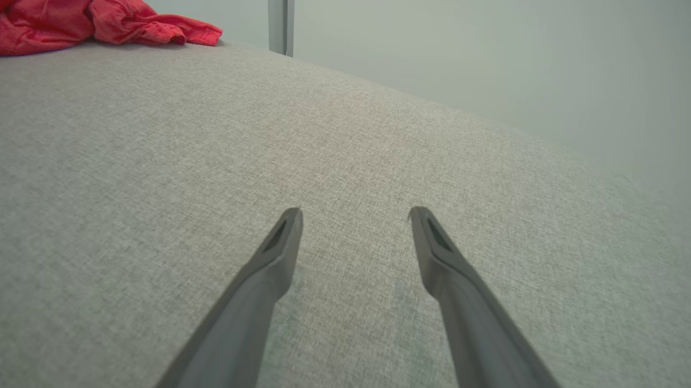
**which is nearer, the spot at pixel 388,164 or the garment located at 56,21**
It looks like the spot at pixel 388,164 is nearer.

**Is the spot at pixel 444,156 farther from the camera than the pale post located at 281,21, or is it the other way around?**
The pale post located at 281,21 is farther.

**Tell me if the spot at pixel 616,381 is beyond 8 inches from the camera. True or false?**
false

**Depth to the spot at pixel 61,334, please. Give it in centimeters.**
9.1 centimeters.

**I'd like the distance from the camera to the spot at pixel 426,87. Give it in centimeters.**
Close to 58.0 centimeters.

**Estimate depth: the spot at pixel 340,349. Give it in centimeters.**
Its depth is about 9.7 centimeters.

